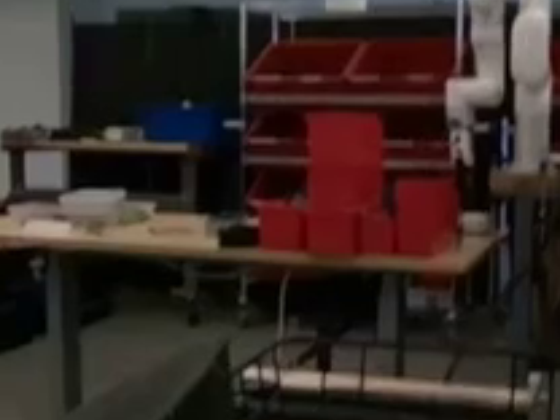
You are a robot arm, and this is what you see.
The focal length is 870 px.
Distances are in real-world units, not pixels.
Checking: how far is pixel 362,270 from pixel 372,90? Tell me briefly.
The distance is about 5.3 ft.
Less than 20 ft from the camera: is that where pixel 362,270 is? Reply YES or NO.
YES.
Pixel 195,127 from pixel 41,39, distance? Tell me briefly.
Roughly 5.9 ft.
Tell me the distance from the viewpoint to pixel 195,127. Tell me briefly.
Roughly 14.3 ft from the viewpoint.
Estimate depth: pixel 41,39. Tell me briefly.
I'd estimate 18.5 ft.
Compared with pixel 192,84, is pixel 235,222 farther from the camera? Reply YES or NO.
NO.
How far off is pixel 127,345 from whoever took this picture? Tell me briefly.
About 13.4 ft from the camera.
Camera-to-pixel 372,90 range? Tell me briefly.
12.3 ft.
